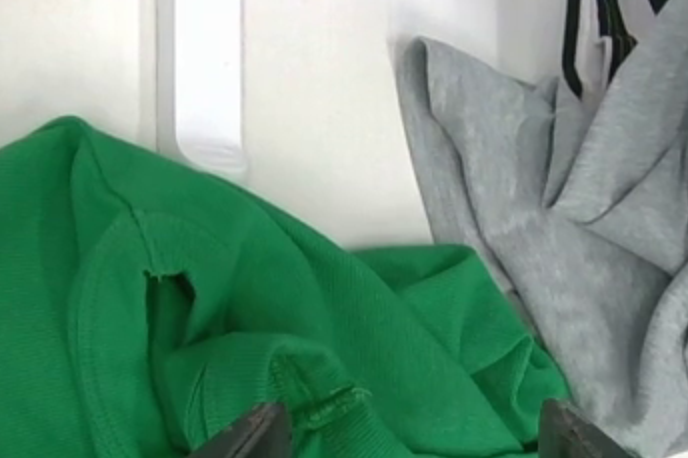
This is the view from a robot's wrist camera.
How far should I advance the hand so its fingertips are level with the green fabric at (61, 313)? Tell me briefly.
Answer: Around 96 millimeters forward.
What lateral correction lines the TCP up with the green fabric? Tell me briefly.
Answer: About 124 millimeters left.
